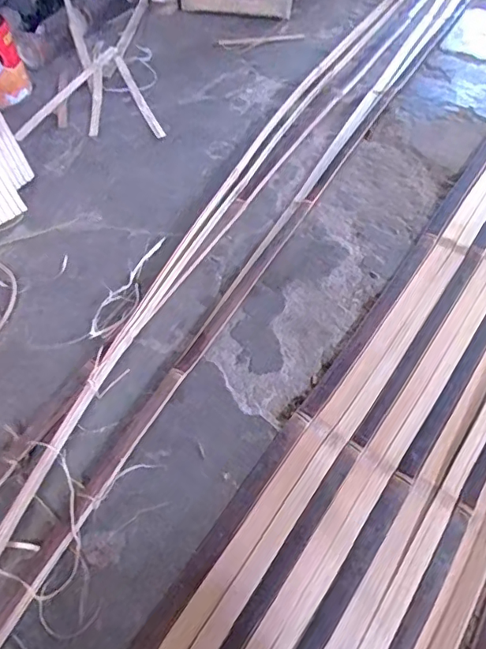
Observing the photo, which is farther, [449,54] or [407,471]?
[449,54]

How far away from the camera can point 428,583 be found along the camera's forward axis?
551 millimetres

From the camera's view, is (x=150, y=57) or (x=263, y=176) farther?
(x=150, y=57)

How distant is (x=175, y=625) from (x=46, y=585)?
6.12 inches

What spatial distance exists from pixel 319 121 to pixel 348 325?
534mm

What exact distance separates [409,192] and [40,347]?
0.705 m

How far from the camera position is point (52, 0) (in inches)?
52.39

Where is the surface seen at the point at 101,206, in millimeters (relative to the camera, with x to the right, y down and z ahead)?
(-269, -224, 954)

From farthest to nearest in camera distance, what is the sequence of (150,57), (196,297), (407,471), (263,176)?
(150,57)
(263,176)
(196,297)
(407,471)

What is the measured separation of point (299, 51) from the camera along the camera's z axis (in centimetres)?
123.6

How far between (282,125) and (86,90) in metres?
0.485

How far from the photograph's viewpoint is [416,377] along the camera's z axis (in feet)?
2.301

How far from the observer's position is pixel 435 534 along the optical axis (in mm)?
578

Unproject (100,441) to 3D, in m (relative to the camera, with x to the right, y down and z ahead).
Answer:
(-0.189, 0.155, 0.664)

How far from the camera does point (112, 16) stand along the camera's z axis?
134.7 cm

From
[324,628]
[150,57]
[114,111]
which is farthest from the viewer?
[150,57]

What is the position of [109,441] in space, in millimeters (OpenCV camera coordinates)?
(-176, 155, 662)

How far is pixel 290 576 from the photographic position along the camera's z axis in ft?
1.837

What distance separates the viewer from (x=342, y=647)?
0.518 metres

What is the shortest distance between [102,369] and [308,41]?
102.5cm

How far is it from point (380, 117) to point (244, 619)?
3.204 ft

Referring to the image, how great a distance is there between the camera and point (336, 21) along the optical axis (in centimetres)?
135.8

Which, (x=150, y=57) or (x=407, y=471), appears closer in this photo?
(x=407, y=471)
